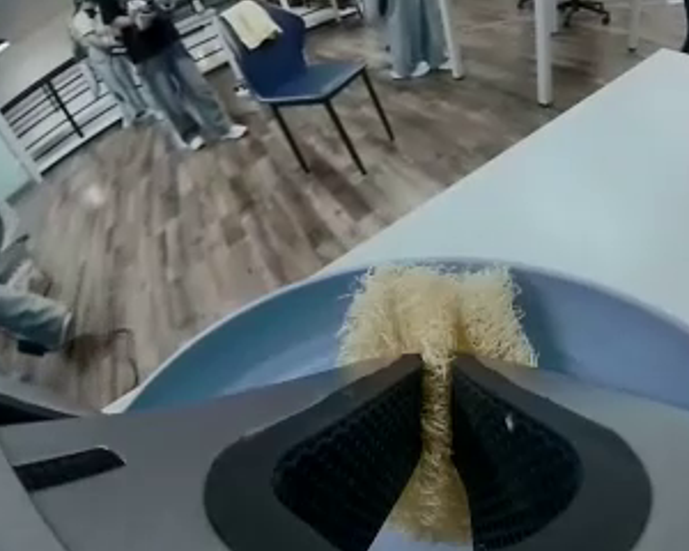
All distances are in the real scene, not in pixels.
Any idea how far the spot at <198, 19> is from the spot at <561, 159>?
16.0 ft

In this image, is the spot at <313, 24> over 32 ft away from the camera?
no

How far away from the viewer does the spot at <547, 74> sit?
4.1 ft

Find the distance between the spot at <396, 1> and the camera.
5.5 ft

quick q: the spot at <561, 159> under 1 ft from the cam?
yes

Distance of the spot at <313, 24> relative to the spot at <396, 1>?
9.9 ft

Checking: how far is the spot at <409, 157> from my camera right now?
5.0 ft

